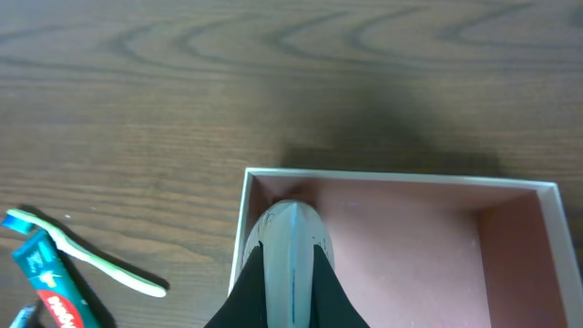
Looking at the container at <401, 179> and point <163, 310>, the camera sits closer to the container at <401, 179>.
Looking at point <579, 239> and point <36, 90>, the camera sits closer to point <579, 239>.
Looking at point <516, 288> and point <185, 138>, the camera sits closer to point <516, 288>.
Looking at point <342, 239> and point <274, 68>, the camera sits closer to point <342, 239>.
A straight line from the container at <401, 179> to point <163, 310> would be 8.9 inches long.
A string stretched from point <516, 288> to point <274, 68> would measure 11.3 inches.
Point <342, 239> lies at a distance from point <579, 239> of about 7.8 inches.
